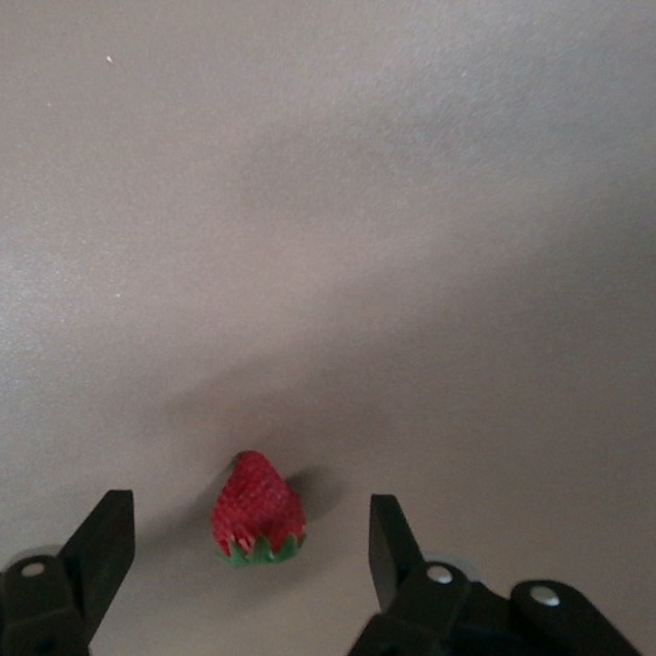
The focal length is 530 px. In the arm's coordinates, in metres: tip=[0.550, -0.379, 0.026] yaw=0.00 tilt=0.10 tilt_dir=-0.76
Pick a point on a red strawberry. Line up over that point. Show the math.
Red strawberry: pixel (257, 518)
Going straight down, the gripper lands at: (250, 520)
Gap right in the picture ~ 0.002 m
Gap up in the picture ~ 0.000 m
Picture right, in the arm's axes = (cos(yaw), sin(yaw)) = (cos(0.00), sin(0.00)) = (1.000, 0.000)
Picture up, in the arm's axes = (-sin(yaw), cos(yaw)) = (0.000, 1.000)
Move = gap right * picture right + gap up * picture up = 0.002 * (1.000, 0.000) + 0.000 * (0.000, 1.000) = (0.002, 0.000) m
New position = tip + move = (0.550, -0.379) + (0.002, 0.000) = (0.552, -0.379) m
Length of the move = sqrt(0.002**2 + 0.000**2) = 0.002 m
Already lined up (within 0.02 m)? 0.002 < 0.02, so yes
